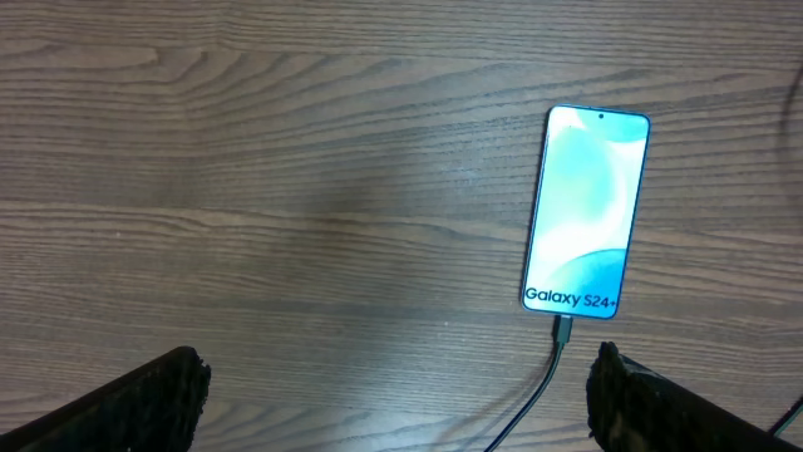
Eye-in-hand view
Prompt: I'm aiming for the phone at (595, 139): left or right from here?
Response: right

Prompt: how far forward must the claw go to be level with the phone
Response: approximately 23.0 cm

